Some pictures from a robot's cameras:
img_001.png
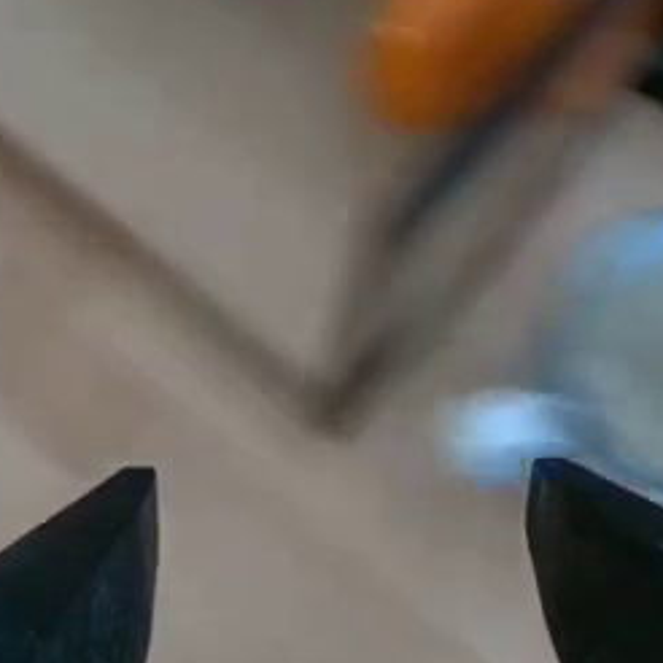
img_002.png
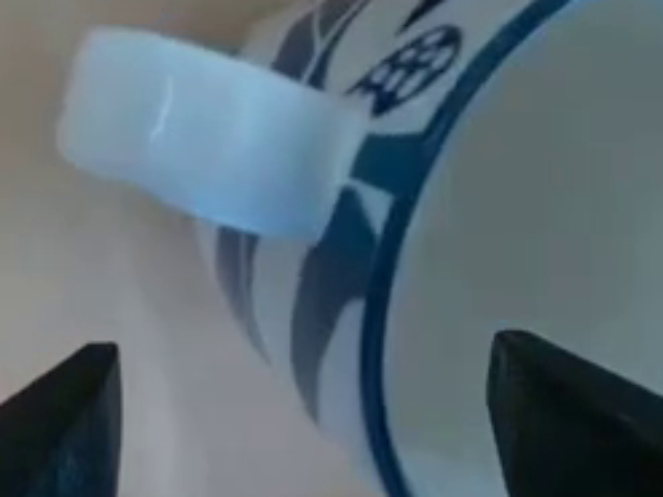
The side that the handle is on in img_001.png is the right.
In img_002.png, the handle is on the left.
